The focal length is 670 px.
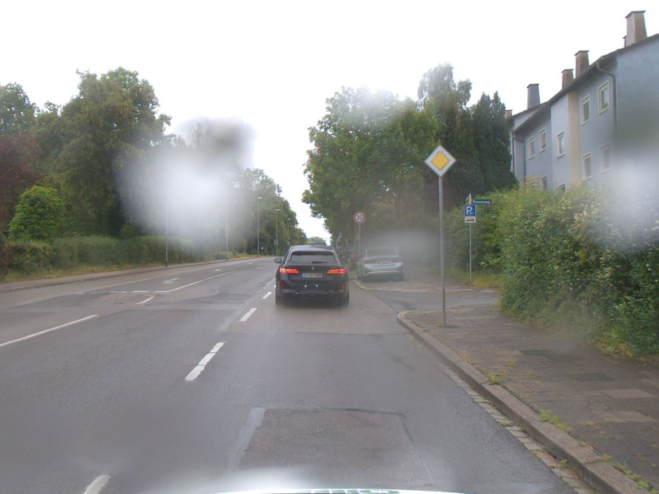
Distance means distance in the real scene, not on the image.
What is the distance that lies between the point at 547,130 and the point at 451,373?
114 feet

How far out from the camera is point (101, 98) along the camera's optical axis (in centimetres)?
4697

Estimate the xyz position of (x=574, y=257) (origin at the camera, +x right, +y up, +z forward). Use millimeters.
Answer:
(3890, -161, 10658)

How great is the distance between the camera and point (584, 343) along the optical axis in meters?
9.28

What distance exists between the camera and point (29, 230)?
35465 millimetres

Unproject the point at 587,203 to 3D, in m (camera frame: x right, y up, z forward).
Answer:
(3.96, 0.63, 10.33)

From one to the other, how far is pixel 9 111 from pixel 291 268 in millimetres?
68309

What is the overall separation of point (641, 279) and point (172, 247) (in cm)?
5429

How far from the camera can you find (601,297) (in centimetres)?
981

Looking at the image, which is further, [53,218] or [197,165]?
[197,165]

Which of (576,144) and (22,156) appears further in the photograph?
(576,144)

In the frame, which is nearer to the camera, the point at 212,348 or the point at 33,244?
the point at 212,348

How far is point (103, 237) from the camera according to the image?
144ft

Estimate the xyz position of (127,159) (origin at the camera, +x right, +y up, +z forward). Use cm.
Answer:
(-1391, 577, 4534)

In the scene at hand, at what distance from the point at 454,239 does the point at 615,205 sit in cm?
2132

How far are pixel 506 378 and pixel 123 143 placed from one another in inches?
1657

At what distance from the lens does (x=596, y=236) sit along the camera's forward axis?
9.73m

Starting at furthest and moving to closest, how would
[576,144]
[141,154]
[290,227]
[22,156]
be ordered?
[141,154]
[576,144]
[22,156]
[290,227]

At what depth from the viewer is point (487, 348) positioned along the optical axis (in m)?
8.91

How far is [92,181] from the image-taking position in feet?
150

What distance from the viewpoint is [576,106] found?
1353 inches

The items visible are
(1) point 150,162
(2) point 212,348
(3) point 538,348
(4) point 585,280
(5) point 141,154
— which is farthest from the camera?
(1) point 150,162

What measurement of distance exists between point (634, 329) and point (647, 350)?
12.2 inches
